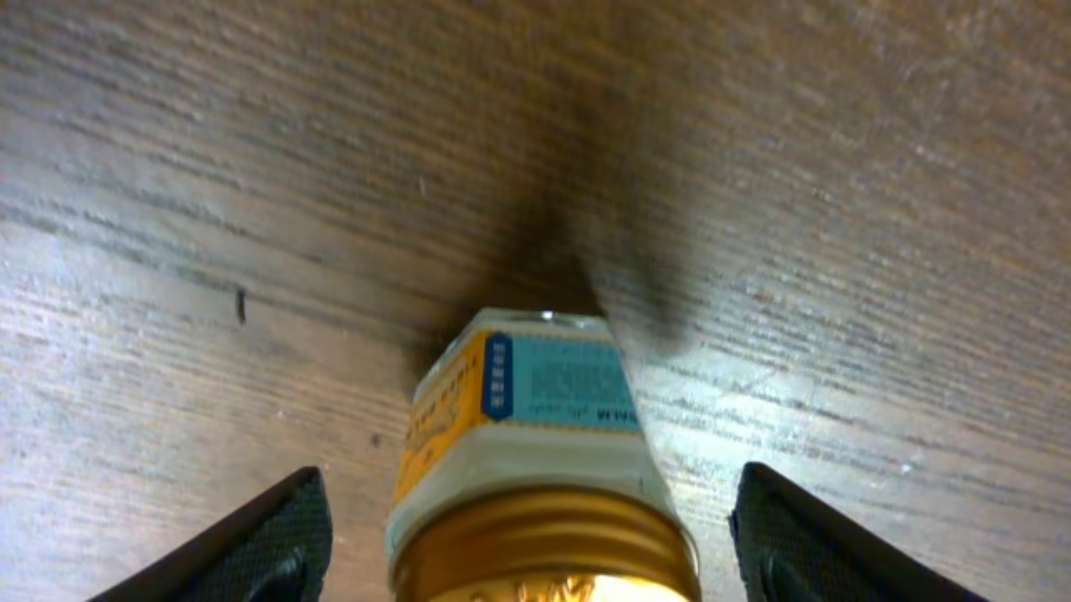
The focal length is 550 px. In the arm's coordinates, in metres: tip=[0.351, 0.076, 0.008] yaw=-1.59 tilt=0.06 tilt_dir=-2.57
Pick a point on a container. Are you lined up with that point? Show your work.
Container: pixel (532, 519)
Going straight down, the gripper lands at: (530, 423)
Gap right in the image ≈ -0.002 m
Gap up in the image ≈ 0.027 m (measured in the arm's xy plane; from this camera angle, the point appears below the landing spot)
Image right, in the arm's axes = (cos(yaw), sin(yaw)) = (cos(-1.59), sin(-1.59)) = (-0.019, -1.000)
Image up, in the arm's axes = (-sin(yaw), cos(yaw)) = (1.000, -0.019)
Move = gap right × image right + gap up × image up = -0.002 × (-0.019, -1.000) + 0.027 × (1.000, -0.019) = (0.027, 0.001) m
New position = tip + move = (0.351, 0.076) + (0.027, 0.001) = (0.378, 0.077) m
Distance to move = √(0.027² + 0.001²) = 0.027 m
Lined up (within 0.02 m)? 0.027 ≥ 0.02, so no
